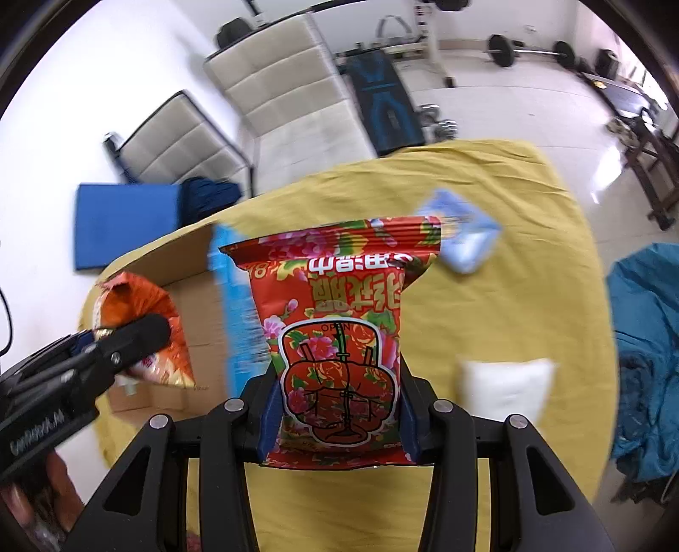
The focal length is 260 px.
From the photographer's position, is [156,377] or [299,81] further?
[299,81]

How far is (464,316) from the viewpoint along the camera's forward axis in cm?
27.1

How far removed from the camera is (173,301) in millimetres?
410

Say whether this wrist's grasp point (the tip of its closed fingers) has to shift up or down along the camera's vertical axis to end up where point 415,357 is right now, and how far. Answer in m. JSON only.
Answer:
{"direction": "down", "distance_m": 0.042}

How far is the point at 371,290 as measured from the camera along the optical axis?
3.32 inches

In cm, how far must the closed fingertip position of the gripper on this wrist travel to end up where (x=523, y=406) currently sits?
19.8

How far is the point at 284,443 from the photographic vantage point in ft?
0.326

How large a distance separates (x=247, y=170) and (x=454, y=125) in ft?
3.284

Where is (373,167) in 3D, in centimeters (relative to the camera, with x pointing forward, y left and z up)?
(34.6, -5.2, 17.4)

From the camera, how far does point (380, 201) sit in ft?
1.089

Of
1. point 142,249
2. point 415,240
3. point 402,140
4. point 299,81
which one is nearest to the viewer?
point 415,240

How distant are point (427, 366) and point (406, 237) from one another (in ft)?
0.745

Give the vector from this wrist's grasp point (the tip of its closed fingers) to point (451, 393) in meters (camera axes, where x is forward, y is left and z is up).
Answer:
(0.127, -0.126, -0.081)

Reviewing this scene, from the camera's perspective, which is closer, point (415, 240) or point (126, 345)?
point (415, 240)

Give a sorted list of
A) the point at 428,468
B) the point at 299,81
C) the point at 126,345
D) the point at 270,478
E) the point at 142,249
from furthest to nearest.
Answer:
the point at 299,81 > the point at 142,249 > the point at 270,478 > the point at 428,468 > the point at 126,345

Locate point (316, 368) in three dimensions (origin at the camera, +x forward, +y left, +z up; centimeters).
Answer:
(9.0, 0.7, -2.9)

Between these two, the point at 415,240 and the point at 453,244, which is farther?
the point at 453,244

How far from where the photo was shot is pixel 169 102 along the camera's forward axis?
56.1 cm

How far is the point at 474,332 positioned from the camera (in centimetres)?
26.3

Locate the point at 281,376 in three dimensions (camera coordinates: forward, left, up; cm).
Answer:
(9.3, 2.1, -3.3)

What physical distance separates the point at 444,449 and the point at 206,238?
1.066 feet

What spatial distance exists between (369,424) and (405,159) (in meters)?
0.350

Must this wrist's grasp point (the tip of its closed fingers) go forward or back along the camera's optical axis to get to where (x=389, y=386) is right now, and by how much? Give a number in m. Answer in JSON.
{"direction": "back", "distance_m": 0.041}

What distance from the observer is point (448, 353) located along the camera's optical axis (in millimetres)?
268

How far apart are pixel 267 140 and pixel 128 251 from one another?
0.674 m

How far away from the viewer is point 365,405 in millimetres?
90

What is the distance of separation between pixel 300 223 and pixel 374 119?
1.115 m
